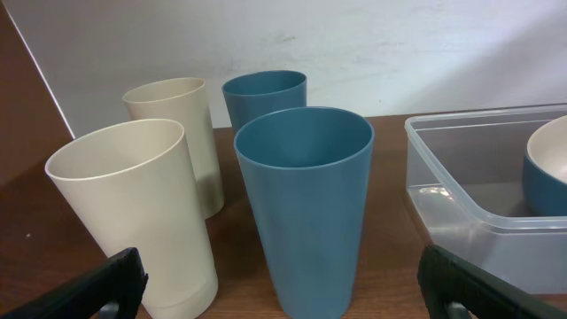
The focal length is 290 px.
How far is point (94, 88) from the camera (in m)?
0.616
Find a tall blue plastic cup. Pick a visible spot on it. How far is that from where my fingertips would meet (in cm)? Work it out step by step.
Where the fingertips would meet: at (281, 262), depth ≈ 9.5 cm
Tall blue plastic cup: at (304, 145), depth ≈ 24.1 cm
Forward = object depth - fingertip depth = 24.1 - 9.5 = 14.6 cm
Right of the fingertips ≈ 1.7 cm
Down from the fingertips ≈ -4.6 cm
Distance = √(forward² + right² + down²) = √(14.6² + 1.7² + (-4.6)²) = 15.4 cm
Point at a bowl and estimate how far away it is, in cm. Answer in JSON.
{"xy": [544, 177], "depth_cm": 27.3}
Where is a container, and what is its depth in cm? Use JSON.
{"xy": [465, 145], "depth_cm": 35.4}
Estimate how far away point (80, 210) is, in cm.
18.6
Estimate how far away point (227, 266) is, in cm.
31.1
